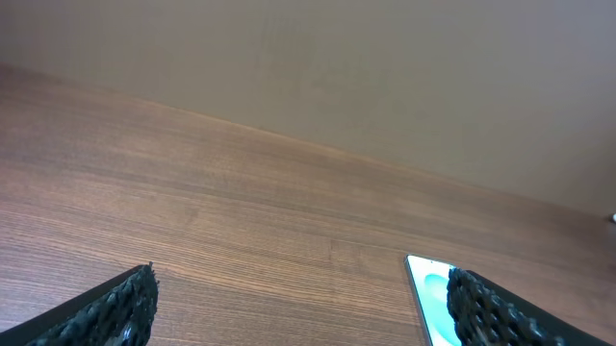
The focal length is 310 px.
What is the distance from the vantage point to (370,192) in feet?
1.720

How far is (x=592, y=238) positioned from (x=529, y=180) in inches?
6.10

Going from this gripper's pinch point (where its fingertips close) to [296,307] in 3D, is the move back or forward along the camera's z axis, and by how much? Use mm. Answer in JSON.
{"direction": "forward", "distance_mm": 198}

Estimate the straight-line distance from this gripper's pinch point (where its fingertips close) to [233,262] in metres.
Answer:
0.242

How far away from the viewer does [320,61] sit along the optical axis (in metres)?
0.552

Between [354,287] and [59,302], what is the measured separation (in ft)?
0.858

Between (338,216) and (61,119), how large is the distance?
0.428 m

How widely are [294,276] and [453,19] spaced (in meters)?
0.489

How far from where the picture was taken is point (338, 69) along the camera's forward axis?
0.559m

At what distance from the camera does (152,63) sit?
0.548 meters

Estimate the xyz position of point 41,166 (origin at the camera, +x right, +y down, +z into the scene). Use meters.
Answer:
(-0.310, -0.008, 0.358)

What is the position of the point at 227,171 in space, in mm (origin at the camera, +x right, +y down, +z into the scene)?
(-119, -3, 457)

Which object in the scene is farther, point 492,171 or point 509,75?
point 492,171

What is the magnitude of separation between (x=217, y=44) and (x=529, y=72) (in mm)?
565

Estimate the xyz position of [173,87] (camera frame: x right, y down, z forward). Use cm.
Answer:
(-24.8, -15.8, 57.0)

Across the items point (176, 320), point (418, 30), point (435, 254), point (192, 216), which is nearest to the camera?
point (176, 320)

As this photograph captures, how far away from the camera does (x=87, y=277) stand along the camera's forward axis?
260 millimetres

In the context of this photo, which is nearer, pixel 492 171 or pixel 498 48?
pixel 498 48

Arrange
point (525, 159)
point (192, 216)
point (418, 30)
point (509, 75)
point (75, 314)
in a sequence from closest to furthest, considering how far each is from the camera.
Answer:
1. point (75, 314)
2. point (192, 216)
3. point (418, 30)
4. point (509, 75)
5. point (525, 159)

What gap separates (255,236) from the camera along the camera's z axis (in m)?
0.359

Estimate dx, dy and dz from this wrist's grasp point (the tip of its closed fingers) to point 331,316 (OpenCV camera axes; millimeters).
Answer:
(23, 102, 200)

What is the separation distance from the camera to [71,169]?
0.367 metres

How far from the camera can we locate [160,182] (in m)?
0.394

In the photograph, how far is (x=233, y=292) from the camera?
287 millimetres

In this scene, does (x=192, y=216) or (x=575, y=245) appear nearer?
(x=192, y=216)

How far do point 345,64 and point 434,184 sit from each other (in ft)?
0.967

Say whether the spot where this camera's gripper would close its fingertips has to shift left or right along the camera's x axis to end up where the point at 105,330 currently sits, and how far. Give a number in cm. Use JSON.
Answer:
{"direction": "left", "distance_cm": 4.8}
